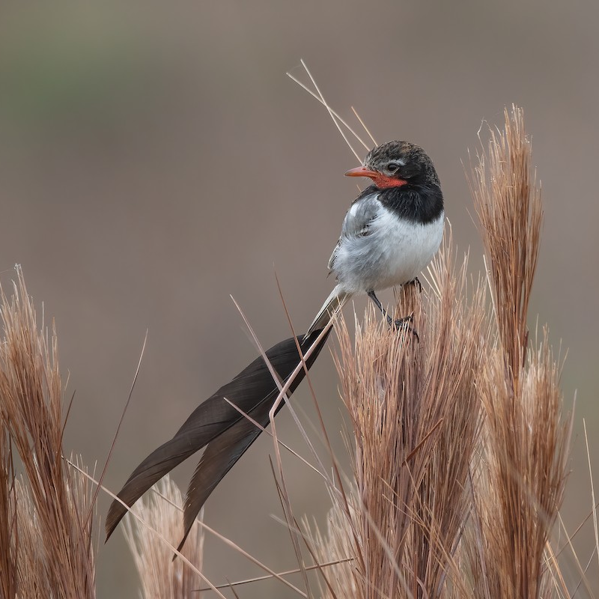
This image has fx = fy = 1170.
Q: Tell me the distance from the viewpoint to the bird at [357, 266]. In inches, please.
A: 17.8
